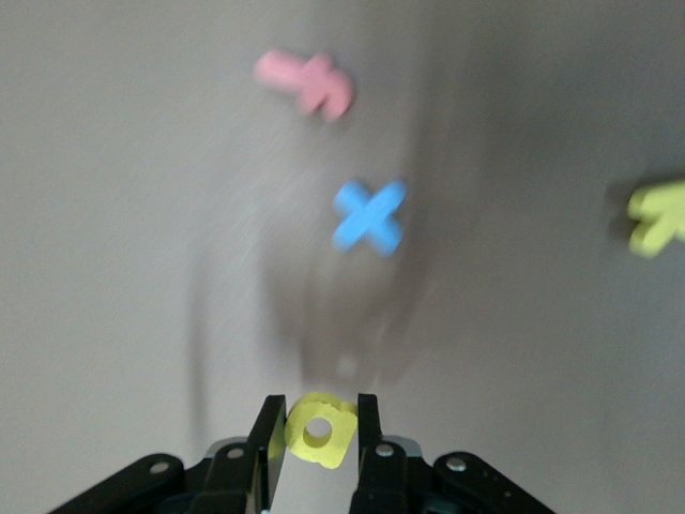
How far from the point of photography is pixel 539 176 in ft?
0.490

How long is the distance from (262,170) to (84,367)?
0.121 meters

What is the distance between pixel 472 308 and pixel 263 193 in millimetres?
93

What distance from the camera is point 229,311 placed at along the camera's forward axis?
0.559 feet

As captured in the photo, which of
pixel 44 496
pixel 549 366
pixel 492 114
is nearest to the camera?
pixel 492 114

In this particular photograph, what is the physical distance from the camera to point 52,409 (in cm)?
19.0

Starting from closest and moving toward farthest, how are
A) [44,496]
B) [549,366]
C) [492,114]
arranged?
[492,114], [549,366], [44,496]

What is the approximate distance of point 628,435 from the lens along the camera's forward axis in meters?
0.174

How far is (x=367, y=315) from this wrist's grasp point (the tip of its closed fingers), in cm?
4.5

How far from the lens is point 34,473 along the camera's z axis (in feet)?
0.657

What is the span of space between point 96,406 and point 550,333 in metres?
0.200

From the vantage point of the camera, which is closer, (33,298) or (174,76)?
(174,76)

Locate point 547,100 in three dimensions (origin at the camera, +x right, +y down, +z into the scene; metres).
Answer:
(0.070, -0.056, 0.143)

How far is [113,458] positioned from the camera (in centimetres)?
19.5

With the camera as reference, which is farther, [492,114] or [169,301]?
[169,301]

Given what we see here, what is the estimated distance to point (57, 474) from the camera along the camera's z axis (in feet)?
0.655

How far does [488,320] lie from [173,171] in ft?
0.444

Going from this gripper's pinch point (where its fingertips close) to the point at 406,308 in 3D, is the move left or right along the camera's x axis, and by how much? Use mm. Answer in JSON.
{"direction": "right", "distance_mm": 34}

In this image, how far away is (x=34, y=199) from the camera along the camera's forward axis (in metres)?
0.164

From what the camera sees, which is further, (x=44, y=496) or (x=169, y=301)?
(x=44, y=496)

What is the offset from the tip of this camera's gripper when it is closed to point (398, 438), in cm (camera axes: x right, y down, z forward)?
(3.2, 0.9, 0.3)

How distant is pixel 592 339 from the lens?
16.4 centimetres

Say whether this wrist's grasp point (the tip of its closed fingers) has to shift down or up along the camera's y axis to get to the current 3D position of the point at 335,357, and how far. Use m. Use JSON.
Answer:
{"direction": "up", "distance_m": 0.023}

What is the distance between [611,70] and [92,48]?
181 millimetres

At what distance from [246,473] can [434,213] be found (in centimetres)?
10.5

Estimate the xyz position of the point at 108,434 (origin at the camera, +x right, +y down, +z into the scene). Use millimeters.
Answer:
(-110, 80, 191)

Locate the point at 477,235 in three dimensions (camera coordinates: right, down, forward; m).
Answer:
(0.050, -0.010, 0.156)
